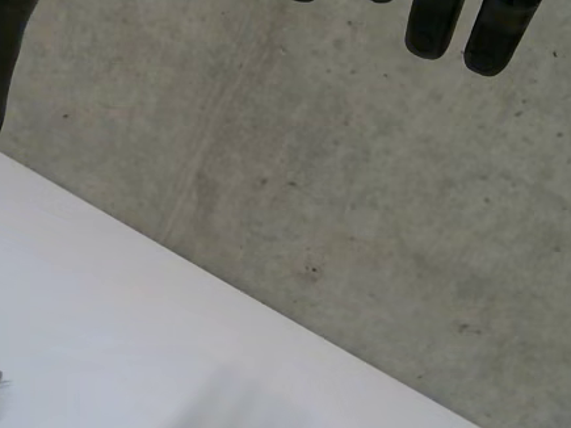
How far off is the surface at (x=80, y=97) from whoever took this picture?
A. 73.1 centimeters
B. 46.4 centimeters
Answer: A.
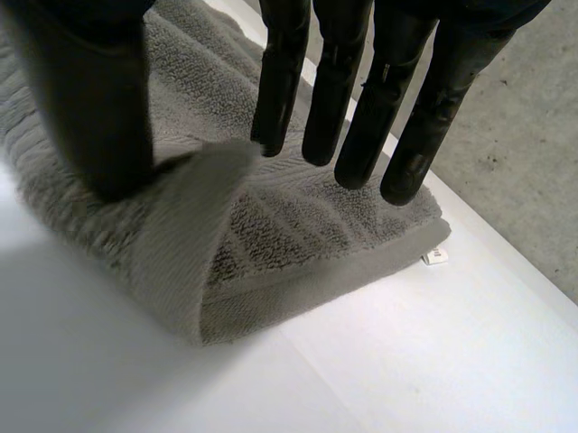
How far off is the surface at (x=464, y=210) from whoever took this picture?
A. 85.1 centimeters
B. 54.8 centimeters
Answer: B.
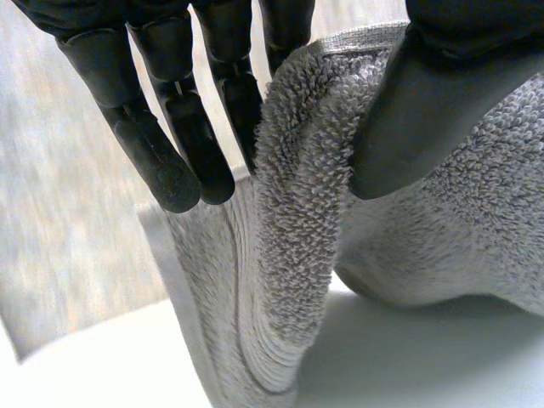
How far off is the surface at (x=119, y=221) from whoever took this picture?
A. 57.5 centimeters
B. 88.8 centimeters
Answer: A.
